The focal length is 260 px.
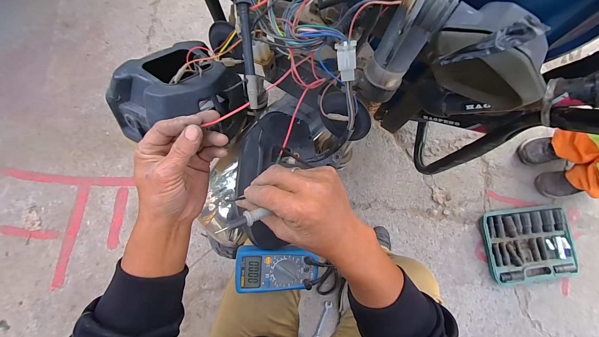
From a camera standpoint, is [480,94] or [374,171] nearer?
[480,94]

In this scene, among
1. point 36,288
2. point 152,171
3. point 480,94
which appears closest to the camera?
point 480,94

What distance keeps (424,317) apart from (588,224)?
1128 millimetres

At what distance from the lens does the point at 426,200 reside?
955 mm

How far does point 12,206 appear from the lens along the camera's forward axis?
2.861ft

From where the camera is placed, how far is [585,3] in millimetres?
348

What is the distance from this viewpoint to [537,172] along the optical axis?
0.98 meters

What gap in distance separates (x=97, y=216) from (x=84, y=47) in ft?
2.07

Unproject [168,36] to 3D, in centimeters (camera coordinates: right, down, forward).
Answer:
(-52.3, -52.5, 102.6)

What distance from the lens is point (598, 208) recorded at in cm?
97.3

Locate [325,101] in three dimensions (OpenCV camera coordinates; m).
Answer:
(0.033, -0.083, 0.318)

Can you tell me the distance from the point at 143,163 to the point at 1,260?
40.69 inches

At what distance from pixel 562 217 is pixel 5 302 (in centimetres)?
190.1

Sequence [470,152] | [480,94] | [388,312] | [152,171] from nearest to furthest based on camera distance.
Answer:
[480,94] → [152,171] → [388,312] → [470,152]

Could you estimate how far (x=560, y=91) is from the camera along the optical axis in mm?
350

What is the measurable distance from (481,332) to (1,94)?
6.237 feet

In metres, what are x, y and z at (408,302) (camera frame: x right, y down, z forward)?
(0.129, 0.159, 0.306)

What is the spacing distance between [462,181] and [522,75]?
93.7 centimetres

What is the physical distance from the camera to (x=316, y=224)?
0.23 meters

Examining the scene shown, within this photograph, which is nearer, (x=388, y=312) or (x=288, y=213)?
(x=288, y=213)

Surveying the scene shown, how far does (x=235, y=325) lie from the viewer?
453mm

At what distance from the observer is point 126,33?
101.4cm
